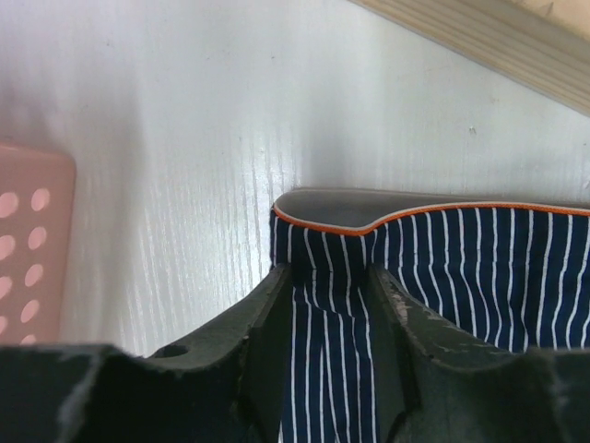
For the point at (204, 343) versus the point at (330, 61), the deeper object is the point at (330, 61).
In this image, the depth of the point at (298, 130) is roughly 0.161 m.
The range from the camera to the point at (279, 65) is 0.158 m.
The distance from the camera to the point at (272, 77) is 0.159 m.
